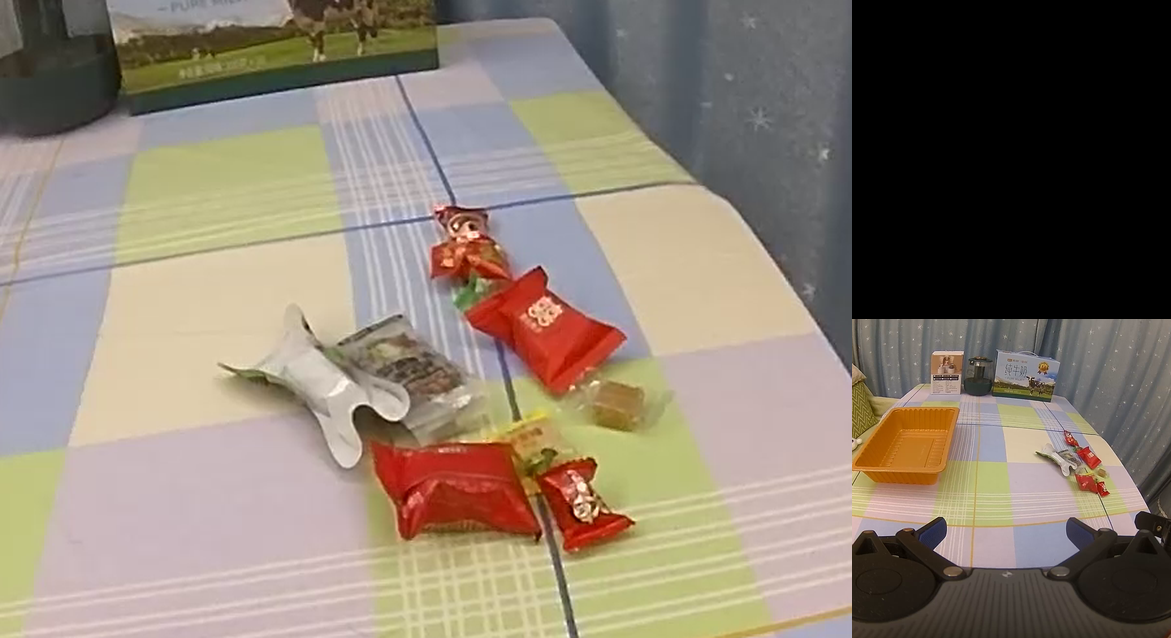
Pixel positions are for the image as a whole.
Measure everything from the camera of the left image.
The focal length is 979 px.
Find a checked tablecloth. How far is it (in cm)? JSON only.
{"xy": [213, 579], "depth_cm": 39.9}
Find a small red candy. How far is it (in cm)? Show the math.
Location: (586, 507)
Endpoints: (554, 462), (603, 543)
Size in pixels = √((603 − 554)² + (543 − 462)²) = 95 px
Physical size ≈ 3.9 cm
Depth = focal length × physical size / size in pixels = 979 × 3.9 / 95 = 40.2 cm
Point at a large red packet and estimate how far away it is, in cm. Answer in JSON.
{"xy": [452, 490], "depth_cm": 38.4}
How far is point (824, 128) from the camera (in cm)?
93.3
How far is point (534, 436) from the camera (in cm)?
42.6
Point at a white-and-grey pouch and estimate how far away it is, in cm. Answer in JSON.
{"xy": [355, 384], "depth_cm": 44.7}
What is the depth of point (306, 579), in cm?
39.3
